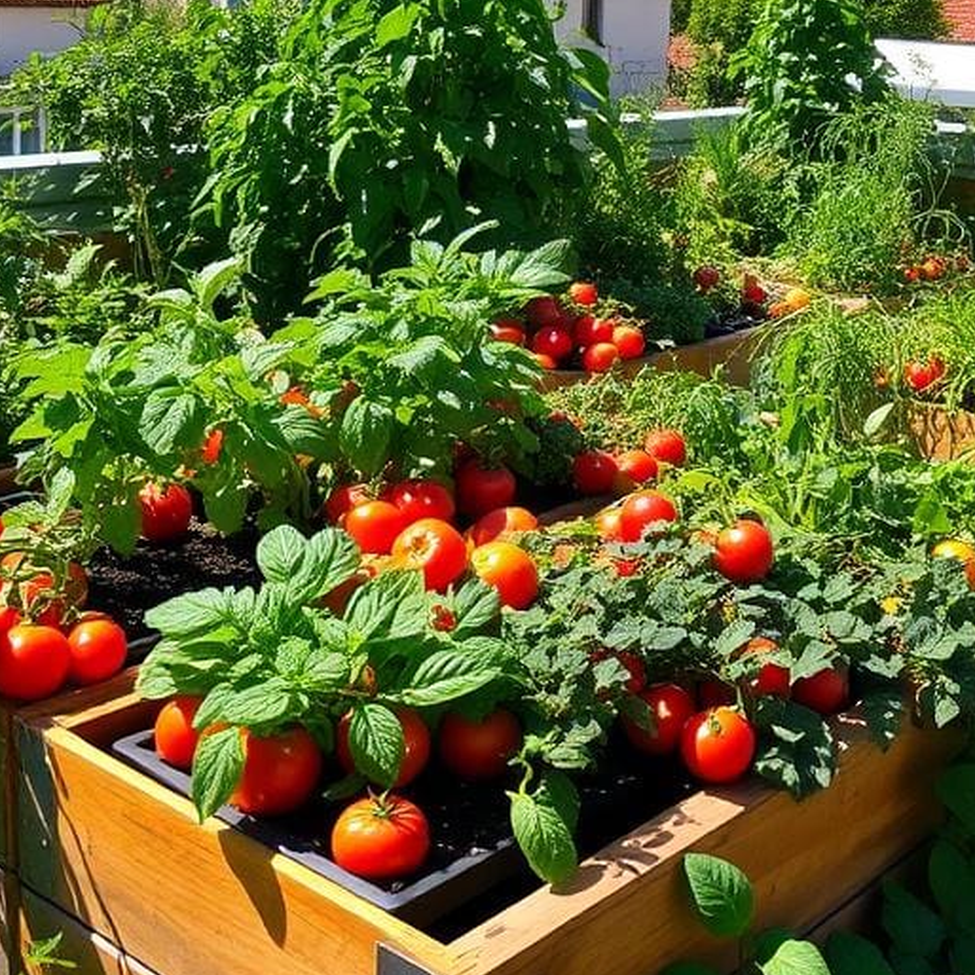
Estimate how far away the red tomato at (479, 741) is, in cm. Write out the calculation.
Endpoints: (438, 743), (519, 743)
Physical size ≈ 10.1 cm
Apparent size = 519 − 438 = 81 px
Focal length ≈ 1640 px
Depth = focal length × physical size ÷ apparent size = 1640 × 10.1 ÷ 81 = 204.5 cm
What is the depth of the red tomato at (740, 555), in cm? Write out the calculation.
Endpoints: (743, 519), (743, 584)
Physical size ≈ 9.0 cm
Apparent size = 584 − 519 = 65 px
Depth = focal length × physical size ÷ apparent size = 1640 × 9.0 ÷ 65 = 227.1 cm
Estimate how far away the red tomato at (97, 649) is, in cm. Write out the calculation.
Endpoints: (95, 613), (95, 685)
Physical size ≈ 10.3 cm
Apparent size = 685 − 613 = 72 px
Depth = focal length × physical size ÷ apparent size = 1640 × 10.3 ÷ 72 = 234.6 cm
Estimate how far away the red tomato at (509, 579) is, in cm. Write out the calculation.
Endpoints: (470, 568), (538, 568)
Physical size ≈ 9.3 cm
Apparent size = 538 − 470 = 68 px
Depth = focal length × physical size ÷ apparent size = 1640 × 9.3 ÷ 68 = 224.3 cm
